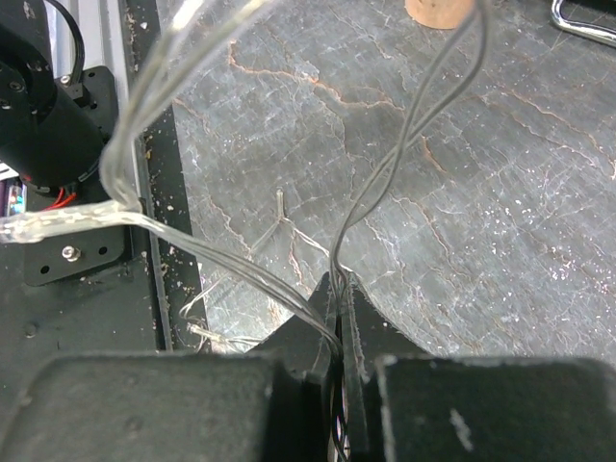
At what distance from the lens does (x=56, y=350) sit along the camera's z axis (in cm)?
27.3

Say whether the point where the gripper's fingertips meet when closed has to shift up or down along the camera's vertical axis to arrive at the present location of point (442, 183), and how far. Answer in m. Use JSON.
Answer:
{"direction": "up", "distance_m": 0.051}

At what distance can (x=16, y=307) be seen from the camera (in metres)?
0.29

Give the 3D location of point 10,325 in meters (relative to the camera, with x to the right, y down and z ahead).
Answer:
(-0.193, 0.062, 0.286)

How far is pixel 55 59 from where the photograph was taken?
16.15 inches

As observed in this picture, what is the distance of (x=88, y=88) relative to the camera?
373 mm

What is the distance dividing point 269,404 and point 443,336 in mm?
228

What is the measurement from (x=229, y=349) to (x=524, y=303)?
18.2cm

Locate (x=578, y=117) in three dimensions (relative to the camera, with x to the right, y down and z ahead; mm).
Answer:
(202, -85, 292)

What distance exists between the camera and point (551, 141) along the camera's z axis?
0.29m

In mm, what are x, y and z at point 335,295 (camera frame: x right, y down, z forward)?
(8, 18, 116)

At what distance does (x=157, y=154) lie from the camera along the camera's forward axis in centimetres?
34.4

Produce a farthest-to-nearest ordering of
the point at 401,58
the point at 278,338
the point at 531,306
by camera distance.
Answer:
the point at 401,58 → the point at 531,306 → the point at 278,338

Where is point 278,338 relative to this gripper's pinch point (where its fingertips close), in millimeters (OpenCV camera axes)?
(-18, 5, -61)

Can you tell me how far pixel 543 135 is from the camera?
0.29m

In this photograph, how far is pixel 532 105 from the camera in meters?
0.30

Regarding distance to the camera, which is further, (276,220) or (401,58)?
(401,58)

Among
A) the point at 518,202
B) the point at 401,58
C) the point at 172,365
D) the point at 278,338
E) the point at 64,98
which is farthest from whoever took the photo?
the point at 401,58

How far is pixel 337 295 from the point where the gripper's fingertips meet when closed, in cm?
3.3

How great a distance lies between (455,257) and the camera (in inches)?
10.26

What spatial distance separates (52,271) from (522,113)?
35.4cm

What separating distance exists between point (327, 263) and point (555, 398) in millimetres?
245

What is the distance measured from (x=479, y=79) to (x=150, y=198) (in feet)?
0.90

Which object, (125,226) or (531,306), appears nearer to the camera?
(531,306)

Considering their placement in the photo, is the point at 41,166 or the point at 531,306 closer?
the point at 531,306

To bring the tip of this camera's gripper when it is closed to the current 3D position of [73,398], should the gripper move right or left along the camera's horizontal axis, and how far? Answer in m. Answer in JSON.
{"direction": "left", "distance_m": 0.030}

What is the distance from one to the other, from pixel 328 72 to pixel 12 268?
0.28 meters
